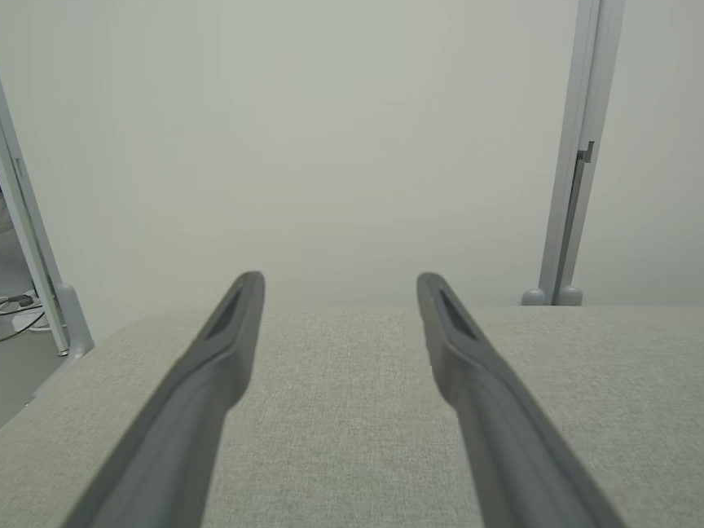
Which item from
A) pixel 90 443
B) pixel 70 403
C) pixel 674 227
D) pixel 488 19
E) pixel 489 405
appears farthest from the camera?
pixel 674 227

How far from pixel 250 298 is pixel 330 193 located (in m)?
0.61

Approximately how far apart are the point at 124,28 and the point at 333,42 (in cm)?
34.0

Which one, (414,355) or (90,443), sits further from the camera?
(414,355)

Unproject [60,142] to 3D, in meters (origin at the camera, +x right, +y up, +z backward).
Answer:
(-0.527, 0.221, -0.705)

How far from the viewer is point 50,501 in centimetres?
24.7

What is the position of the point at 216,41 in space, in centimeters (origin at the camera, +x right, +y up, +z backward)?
(-21.2, 34.9, -61.1)

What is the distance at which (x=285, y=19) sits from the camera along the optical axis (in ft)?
1.93

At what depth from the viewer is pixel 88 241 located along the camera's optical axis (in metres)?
0.78

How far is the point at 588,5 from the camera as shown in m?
0.54

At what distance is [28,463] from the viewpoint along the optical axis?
0.921ft

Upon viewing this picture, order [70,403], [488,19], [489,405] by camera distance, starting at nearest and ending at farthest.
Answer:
[489,405] → [70,403] → [488,19]

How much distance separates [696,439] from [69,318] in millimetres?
1027

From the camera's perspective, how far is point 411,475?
0.807 ft

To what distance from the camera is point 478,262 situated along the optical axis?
70.7 cm

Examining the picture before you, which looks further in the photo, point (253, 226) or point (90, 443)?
point (253, 226)

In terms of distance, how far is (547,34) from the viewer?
1.830 feet

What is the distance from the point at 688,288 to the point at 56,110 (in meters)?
1.17

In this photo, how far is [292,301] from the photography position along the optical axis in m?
0.77

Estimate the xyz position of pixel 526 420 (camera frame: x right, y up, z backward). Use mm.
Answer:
(28, -25, -63)

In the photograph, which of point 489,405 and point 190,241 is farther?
point 190,241

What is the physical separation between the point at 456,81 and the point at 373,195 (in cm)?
22.0

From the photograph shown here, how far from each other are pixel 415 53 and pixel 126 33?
46.1 centimetres
